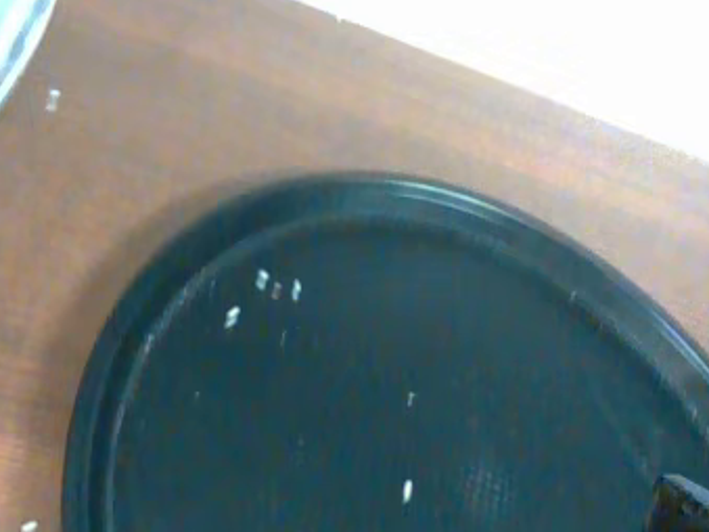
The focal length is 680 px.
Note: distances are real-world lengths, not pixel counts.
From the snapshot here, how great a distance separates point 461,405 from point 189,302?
0.458 feet

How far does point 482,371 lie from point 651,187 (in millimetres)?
303

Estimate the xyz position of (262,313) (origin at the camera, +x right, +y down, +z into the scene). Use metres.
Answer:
(-0.044, 0.022, 0.319)

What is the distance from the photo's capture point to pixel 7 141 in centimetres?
33.1

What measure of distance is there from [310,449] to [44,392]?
10.9 centimetres

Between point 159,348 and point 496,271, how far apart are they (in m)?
0.212

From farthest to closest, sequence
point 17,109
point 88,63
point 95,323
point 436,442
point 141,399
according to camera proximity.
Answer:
point 88,63
point 17,109
point 436,442
point 95,323
point 141,399

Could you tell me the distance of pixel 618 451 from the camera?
35.7 cm

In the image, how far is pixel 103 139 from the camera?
1.176 ft

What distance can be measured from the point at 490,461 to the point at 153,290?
0.173 metres

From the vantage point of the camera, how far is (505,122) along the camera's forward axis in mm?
544

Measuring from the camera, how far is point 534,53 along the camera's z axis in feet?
1.951

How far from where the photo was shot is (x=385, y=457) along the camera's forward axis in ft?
0.977

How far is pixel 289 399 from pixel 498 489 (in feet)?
0.343

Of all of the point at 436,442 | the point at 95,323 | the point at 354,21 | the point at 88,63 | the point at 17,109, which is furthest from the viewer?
the point at 354,21

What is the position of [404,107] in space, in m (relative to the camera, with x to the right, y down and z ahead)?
(0.036, -0.115, 0.499)

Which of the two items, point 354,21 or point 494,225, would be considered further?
point 354,21

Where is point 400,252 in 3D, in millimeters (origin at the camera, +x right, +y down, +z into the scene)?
(25, -7, 385)

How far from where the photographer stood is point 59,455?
0.246m

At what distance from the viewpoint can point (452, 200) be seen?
41.1 centimetres

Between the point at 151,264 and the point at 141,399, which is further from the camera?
the point at 151,264

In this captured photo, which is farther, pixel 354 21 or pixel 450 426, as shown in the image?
pixel 354 21

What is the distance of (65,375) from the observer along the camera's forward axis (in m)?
0.266
